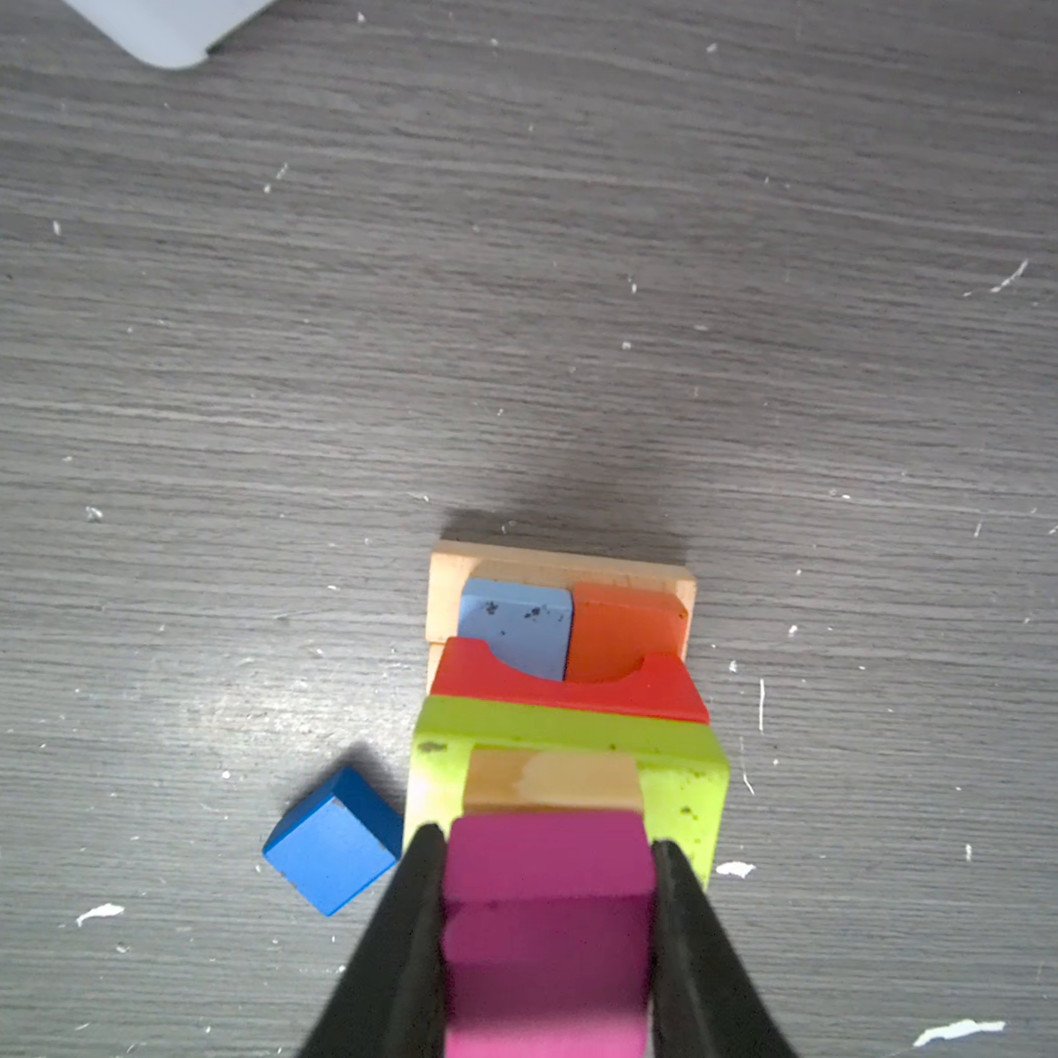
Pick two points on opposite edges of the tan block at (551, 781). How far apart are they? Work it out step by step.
True size ≈ 2.9 cm
Edges: (465, 781), (639, 781)
Size in the image = 639 - 465 = 174 px
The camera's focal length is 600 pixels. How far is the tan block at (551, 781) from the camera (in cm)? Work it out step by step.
Distance from the camera = focal length × true size / size in the image = 600 × 2.9 / 174 = 10.0 cm
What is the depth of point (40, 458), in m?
0.166
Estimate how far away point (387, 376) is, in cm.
16.5
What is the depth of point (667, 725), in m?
0.123
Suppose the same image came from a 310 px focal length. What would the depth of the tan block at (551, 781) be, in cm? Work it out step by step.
Distance from the camera = focal length × true size / size in the image = 310 × 2.9 / 174 = 5.2 cm
